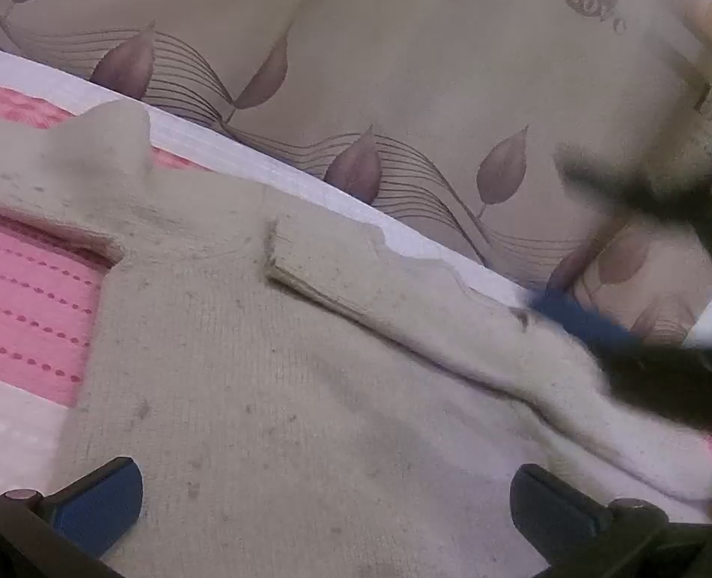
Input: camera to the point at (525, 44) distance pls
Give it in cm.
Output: About 50.3 centimetres
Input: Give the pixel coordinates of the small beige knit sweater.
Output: (261, 372)
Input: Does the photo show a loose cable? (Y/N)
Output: N
